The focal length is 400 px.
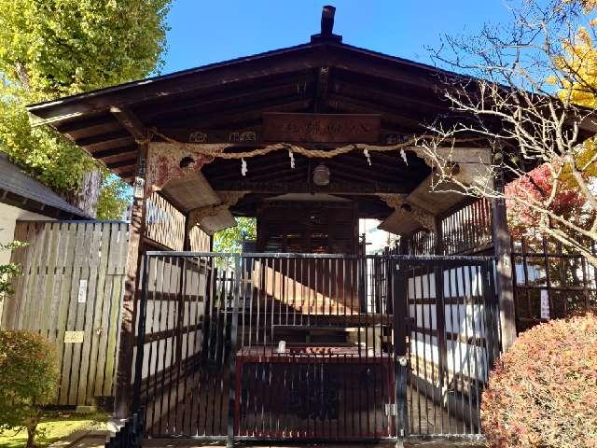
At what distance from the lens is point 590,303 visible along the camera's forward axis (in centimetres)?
723

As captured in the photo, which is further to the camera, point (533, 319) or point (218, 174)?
point (218, 174)

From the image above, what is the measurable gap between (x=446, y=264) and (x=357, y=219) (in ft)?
12.2

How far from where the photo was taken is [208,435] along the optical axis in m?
5.56

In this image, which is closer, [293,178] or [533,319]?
[533,319]

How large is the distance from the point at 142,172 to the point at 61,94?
6.65 metres

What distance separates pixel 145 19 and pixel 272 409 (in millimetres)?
11900

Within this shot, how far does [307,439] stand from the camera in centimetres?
532

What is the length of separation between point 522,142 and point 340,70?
280cm

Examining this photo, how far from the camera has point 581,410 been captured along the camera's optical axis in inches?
143

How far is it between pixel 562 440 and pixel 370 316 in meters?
5.38

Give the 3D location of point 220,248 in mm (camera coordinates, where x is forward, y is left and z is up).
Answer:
(28953, 5688, -1805)

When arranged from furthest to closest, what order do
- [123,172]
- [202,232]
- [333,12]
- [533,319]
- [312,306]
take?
[202,232], [312,306], [123,172], [533,319], [333,12]

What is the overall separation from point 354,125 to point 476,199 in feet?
8.89

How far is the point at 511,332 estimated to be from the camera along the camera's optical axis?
5.62 metres

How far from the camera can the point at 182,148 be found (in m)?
6.27

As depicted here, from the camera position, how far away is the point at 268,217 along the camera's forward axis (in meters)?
11.3

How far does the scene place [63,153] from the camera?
34.9 feet

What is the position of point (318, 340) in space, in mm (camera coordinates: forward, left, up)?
(10352, -524, -3032)

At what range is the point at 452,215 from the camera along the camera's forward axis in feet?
27.3

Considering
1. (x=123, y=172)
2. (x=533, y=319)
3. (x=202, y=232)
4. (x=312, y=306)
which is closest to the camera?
(x=533, y=319)

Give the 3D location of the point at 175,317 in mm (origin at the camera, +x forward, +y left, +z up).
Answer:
(8344, 2581, -1973)

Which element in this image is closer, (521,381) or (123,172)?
(521,381)
